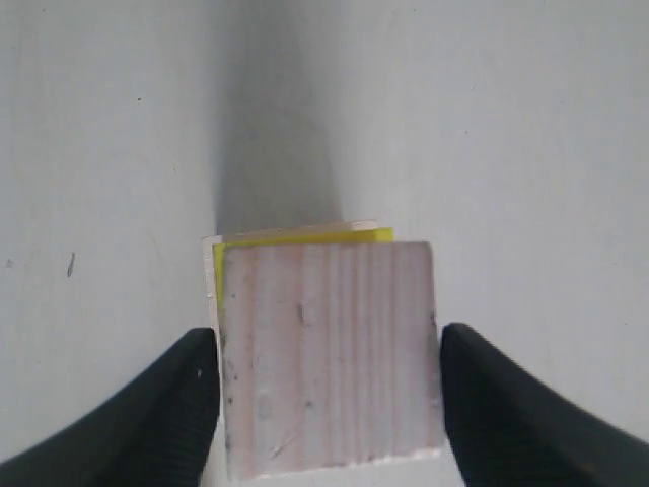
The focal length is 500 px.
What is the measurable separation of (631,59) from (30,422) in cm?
44.5

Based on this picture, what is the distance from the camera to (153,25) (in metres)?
0.310

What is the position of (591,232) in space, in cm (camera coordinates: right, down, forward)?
(17.8, 0.6, 33.4)

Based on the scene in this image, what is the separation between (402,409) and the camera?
112 mm

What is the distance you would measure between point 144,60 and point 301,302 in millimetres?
250

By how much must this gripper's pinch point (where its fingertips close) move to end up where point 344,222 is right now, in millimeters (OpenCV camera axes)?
(12, -35, 190)

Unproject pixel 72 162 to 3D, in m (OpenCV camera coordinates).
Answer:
(-0.146, -0.036, 0.295)

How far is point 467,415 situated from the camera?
100mm

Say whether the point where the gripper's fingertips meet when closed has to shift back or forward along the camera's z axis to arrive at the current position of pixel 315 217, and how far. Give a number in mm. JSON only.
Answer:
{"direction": "forward", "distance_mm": 190}

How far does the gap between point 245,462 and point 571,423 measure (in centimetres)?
6.5

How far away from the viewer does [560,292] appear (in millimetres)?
326

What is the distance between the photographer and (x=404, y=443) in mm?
111

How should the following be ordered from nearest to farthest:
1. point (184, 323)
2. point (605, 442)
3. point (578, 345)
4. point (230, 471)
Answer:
1. point (605, 442)
2. point (230, 471)
3. point (184, 323)
4. point (578, 345)

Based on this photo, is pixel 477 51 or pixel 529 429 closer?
pixel 529 429

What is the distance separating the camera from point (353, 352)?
11.2 centimetres

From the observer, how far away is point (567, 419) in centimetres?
7.7

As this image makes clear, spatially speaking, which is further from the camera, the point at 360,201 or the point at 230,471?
the point at 360,201

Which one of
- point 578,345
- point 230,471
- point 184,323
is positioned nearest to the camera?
point 230,471

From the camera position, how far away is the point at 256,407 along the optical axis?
108mm

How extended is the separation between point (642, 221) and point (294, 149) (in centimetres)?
23.9

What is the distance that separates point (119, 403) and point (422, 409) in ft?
0.210

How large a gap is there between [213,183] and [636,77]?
30.0cm

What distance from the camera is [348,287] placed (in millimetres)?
114

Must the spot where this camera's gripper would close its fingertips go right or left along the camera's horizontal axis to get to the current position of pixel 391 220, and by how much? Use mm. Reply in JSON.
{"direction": "right", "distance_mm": 42}

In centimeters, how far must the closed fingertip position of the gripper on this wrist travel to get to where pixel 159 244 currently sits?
20.3

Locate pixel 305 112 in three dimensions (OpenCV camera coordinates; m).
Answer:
(-0.011, -0.071, 0.317)
